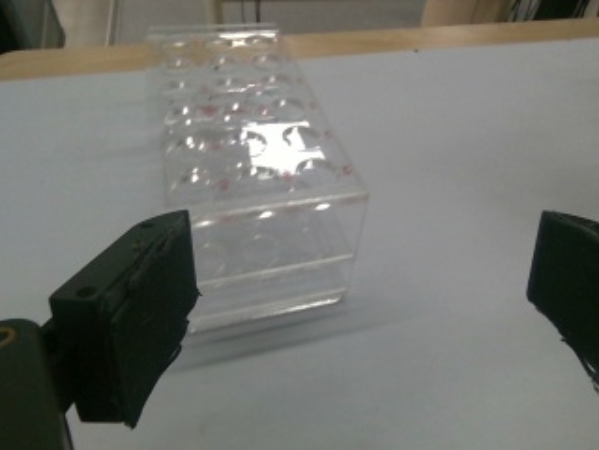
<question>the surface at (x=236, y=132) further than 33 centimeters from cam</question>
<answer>No.</answer>
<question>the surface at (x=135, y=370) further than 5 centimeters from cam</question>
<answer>Yes.</answer>
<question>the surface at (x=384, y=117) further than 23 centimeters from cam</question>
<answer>Yes.</answer>
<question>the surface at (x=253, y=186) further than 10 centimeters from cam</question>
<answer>Yes.</answer>
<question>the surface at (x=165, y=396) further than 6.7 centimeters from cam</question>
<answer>Yes.</answer>
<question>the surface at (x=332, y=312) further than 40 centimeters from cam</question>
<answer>No.</answer>
